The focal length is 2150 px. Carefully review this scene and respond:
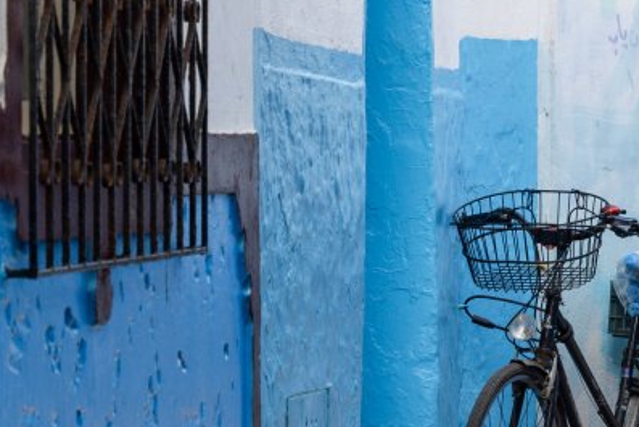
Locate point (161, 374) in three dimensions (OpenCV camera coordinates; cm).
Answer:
(-36, 37, 493)

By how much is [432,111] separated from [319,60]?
1.27 m

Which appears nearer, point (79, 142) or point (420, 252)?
point (79, 142)

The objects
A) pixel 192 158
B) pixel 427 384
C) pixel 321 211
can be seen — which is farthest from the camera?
pixel 427 384

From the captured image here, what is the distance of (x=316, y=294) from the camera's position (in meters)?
6.26

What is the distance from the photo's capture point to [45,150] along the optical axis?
13.5ft

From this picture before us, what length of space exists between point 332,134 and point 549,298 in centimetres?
150

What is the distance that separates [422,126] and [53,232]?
345 cm

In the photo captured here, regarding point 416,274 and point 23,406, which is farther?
point 416,274

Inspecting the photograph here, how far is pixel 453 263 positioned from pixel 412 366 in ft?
1.62

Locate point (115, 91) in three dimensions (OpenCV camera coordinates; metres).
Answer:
(-0.42, -0.25, 4.49)

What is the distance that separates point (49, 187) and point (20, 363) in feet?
1.10

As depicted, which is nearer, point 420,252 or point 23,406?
point 23,406

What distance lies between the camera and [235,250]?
550 cm

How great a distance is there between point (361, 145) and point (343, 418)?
2.87 feet

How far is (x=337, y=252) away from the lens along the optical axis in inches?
256

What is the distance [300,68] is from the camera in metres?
6.08

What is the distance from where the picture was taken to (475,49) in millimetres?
7942

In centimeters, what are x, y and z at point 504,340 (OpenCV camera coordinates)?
(70, 48, 814)

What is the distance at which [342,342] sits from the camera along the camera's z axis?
6540mm

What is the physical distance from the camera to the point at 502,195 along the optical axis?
792 centimetres

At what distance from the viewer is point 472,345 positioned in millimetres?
8044

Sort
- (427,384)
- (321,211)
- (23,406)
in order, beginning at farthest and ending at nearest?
(427,384) → (321,211) → (23,406)
